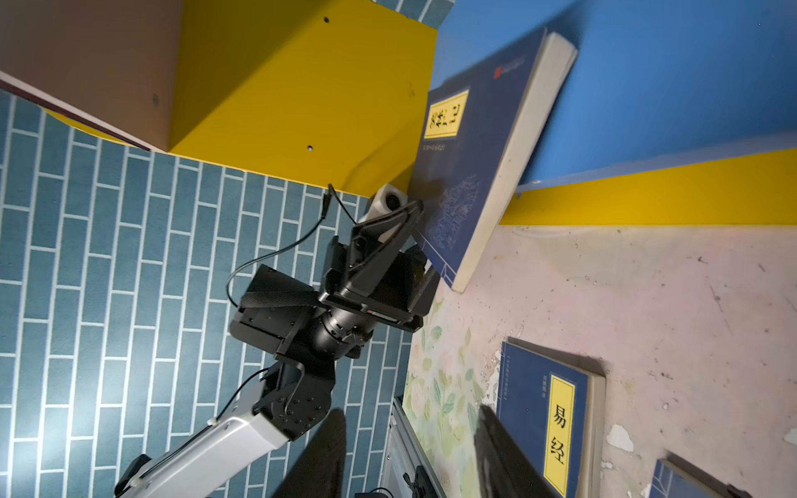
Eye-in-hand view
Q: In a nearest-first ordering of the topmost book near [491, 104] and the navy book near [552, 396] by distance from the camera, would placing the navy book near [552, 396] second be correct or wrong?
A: correct
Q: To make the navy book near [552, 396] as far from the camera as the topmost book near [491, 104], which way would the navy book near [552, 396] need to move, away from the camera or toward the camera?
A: toward the camera
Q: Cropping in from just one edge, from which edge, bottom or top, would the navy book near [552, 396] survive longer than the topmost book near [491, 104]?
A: top
